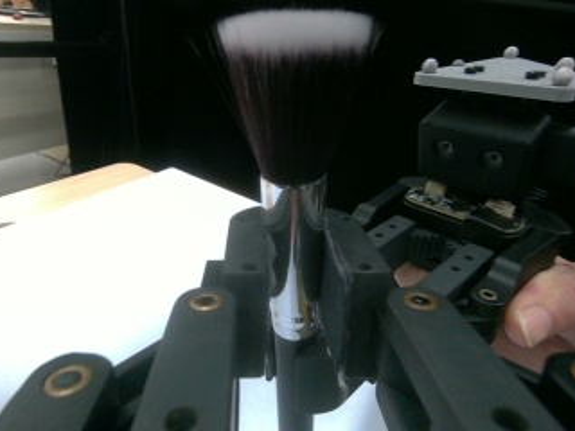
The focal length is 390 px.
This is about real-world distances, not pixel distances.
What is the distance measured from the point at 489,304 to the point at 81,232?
392 mm

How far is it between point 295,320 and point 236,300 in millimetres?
28

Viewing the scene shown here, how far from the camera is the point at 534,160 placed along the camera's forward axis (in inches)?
6.49

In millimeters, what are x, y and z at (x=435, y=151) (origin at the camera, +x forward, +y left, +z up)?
(181, -66, 29)

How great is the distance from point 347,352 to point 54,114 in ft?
6.181

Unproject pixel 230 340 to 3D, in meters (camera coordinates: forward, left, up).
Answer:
(0.060, 0.009, -0.019)

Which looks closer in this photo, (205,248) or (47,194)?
(205,248)

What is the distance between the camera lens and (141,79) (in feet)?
4.388

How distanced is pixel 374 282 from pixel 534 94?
4.40 inches

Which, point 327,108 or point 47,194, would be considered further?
point 47,194

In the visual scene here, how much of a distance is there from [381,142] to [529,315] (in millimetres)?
910

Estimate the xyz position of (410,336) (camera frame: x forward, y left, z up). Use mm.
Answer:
(62, -19, -19)

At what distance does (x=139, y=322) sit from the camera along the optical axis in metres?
0.307

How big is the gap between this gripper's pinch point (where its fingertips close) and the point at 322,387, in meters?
0.040

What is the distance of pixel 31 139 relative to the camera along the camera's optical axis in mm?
1528

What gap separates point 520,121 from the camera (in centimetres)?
15.9

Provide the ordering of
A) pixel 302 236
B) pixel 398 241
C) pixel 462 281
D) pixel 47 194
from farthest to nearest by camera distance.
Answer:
pixel 47 194 → pixel 398 241 → pixel 462 281 → pixel 302 236

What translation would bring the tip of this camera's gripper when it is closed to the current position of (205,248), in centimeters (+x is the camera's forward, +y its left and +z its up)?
(30.4, 8.9, -2.9)

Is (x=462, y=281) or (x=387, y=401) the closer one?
(x=387, y=401)

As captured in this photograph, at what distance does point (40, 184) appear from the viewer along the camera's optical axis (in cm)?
179.3

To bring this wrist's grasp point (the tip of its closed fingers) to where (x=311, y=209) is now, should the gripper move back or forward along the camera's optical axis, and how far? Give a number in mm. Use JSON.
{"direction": "back", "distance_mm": 29}

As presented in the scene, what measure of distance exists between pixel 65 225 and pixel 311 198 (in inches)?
15.86

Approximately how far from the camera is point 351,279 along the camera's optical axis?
0.247 feet

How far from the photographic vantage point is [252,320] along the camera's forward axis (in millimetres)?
78

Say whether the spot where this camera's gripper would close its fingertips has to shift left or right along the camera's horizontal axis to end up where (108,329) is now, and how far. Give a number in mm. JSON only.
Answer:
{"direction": "left", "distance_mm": 140}

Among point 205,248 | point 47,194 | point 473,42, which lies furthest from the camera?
point 473,42

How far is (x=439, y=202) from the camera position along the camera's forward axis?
0.183 meters
